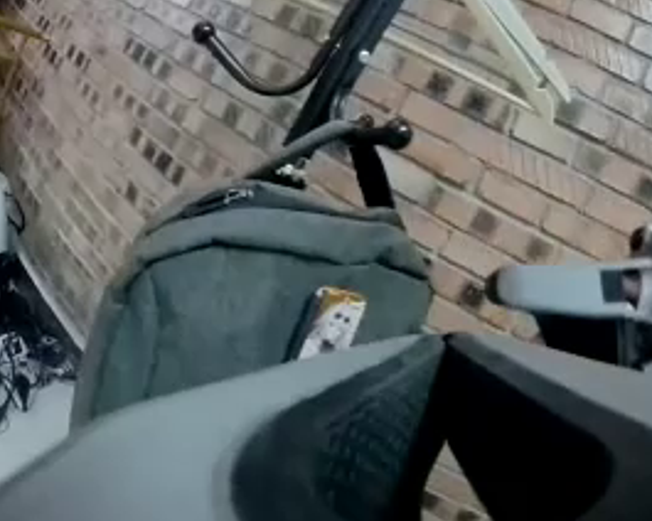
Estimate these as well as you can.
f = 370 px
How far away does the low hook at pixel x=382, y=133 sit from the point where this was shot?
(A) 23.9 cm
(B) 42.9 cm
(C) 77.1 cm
A
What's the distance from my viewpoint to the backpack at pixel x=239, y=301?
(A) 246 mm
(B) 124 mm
A
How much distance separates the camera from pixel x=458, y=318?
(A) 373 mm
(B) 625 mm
B
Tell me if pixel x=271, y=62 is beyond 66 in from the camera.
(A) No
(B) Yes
A
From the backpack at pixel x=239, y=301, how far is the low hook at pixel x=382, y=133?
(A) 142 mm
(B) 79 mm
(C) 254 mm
A
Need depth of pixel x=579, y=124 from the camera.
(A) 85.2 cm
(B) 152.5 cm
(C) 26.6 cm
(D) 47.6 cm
D
